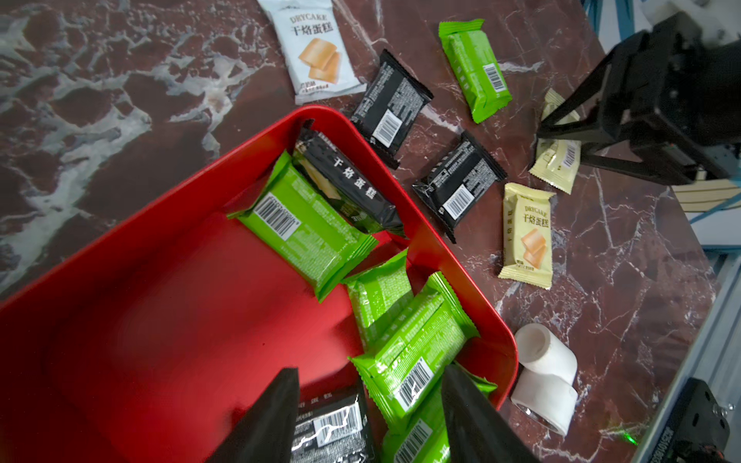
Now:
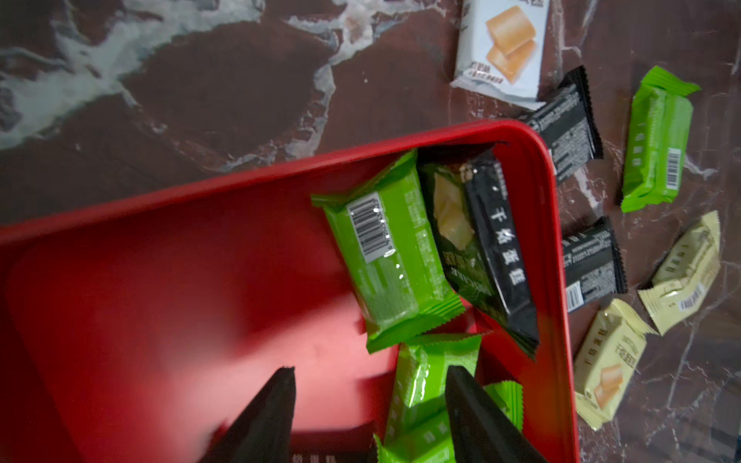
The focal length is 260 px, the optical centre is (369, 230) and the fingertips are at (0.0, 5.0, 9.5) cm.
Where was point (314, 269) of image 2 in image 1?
[258, 265]
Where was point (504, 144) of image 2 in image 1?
[313, 120]
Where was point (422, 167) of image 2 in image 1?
[294, 162]
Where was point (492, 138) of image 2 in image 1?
[303, 121]
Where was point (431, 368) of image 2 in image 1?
[370, 292]
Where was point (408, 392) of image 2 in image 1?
[362, 317]
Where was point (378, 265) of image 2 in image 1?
[295, 238]
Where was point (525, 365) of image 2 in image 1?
[442, 257]
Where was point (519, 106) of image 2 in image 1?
[355, 93]
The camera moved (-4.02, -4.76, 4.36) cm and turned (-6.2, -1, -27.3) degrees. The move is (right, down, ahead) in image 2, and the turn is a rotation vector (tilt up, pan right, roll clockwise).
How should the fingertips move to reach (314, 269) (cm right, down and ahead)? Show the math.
In image 1: (258, 265)
Lens distortion: small
Without the rotation = (258, 265) rotated by (6.2, 1, 27.3) degrees = (266, 184)
Shift in y = 184 - 269 = -85 px
Pixels from centre = 184 - 230 = -46 px
Depth = (focal length * move down - pixels from centre * move ahead) / shift = (260 * (-4.76) - (-46) * 4.36) / (-85) = (-1237.6 - (-200.56)) / (-85) = -1037.04 / (-85) = 12.2 cm
Right of the camera = (x - centre x) * depth / focal length = (314 - 369) * 12.2 / 260 = -2.6 cm
Down from the camera = (y - centre y) * depth / focal length = (269 - 230) * 12.2 / 260 = 1.8 cm
Offset = (right, down, depth) - fingertips = (-2.6, 1.8, 12.2) - (0.0, 5.0, 9.5) = (-2.6, -3.2, 2.7) cm
Is that point where the fingertips would close? no
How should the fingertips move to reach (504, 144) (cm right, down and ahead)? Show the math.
In image 1: (313, 120)
Lens distortion: small
Without the rotation = (313, 120) rotated by (6.2, 1, 27.3) degrees = (381, 73)
Shift in x = 381 - 504 = -123 px
Pixels from centre = 381 - 369 = 12 px
Depth = (focal length * move right - pixels from centre * move ahead) / shift = (260 * (-4.02) - 12 * 4.36) / (-123) = (-1045.2 - 52.32) / (-123) = -1097.52 / (-123) = 8.9 cm
Right of the camera: about 4.6 cm
Down from the camera: about -2.8 cm
Offset = (right, down, depth) - fingertips = (4.6, -2.8, 8.9) - (0.0, 5.0, 9.5) = (4.6, -7.8, -0.6) cm
Is that point where the fingertips would close? no
